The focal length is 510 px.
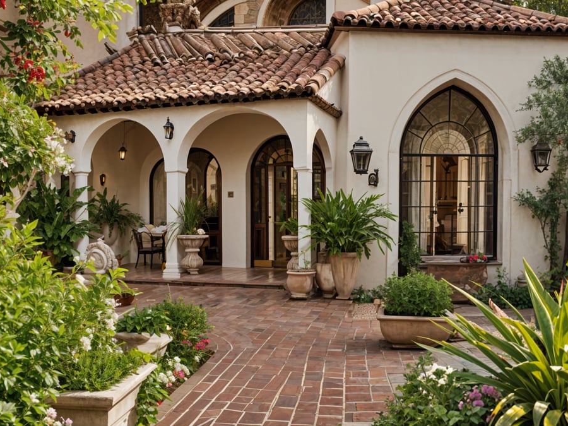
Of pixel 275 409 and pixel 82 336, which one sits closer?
pixel 82 336

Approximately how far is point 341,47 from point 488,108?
3159 mm

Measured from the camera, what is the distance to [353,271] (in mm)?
9003

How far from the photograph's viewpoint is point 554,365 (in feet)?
9.23

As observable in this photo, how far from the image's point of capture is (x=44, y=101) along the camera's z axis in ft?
35.4

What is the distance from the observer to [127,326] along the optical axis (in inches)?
185

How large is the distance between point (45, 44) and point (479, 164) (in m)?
8.01

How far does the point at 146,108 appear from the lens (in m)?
10.4

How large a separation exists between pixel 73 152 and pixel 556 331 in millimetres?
10329

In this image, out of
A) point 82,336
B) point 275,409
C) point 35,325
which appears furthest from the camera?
point 275,409

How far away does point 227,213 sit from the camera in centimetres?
1265

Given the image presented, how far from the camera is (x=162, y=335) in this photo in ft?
15.8

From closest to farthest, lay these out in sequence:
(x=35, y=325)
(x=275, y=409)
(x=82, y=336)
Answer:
(x=35, y=325) → (x=82, y=336) → (x=275, y=409)

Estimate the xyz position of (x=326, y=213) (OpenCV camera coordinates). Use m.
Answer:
(0.74, 0.01, 8.93)

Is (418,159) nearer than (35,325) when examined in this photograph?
No

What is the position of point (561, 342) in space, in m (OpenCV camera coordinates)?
(1.55, 0.72, 2.82)

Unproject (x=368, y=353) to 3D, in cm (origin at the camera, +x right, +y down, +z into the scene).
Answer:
(97, 160, 582)

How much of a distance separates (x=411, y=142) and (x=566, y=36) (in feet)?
11.2

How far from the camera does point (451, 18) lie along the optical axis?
9.56 meters

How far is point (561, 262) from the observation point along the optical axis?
9.56 meters

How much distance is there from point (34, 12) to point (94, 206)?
277 inches

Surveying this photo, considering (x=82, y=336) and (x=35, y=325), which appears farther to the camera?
(x=82, y=336)

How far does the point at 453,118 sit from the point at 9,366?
9368 mm
